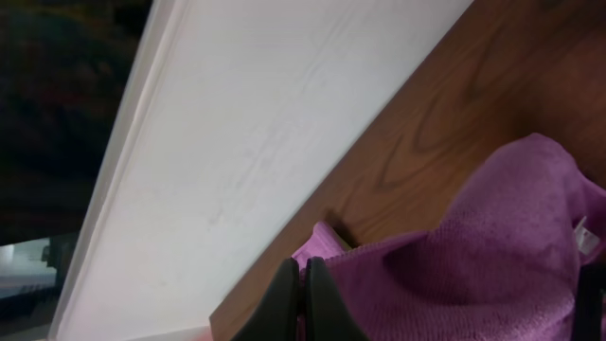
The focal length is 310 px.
1. Which object, pixel (x=136, y=325) or pixel (x=478, y=41), has more distance to the camera?
pixel (x=136, y=325)
2. Depth-wise, pixel (x=260, y=203) or pixel (x=418, y=37): which comes first?
pixel (x=418, y=37)
3. Determine whether pixel (x=47, y=62) or pixel (x=448, y=122) is closer to the camera.
pixel (x=448, y=122)
4. Camera distance of pixel (x=221, y=232)? In meters, please.
0.693 m
